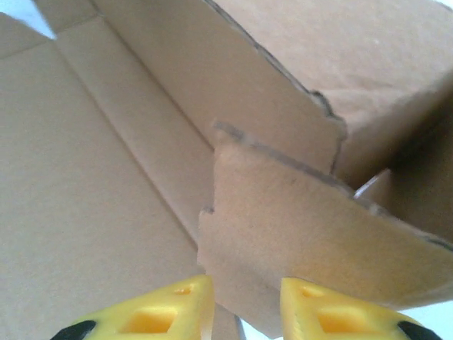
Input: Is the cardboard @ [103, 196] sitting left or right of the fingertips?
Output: Left!
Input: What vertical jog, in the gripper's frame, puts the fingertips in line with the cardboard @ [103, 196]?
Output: Down 0.030 m
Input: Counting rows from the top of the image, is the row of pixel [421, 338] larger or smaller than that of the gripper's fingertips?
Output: Larger
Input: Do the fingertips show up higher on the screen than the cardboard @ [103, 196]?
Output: No
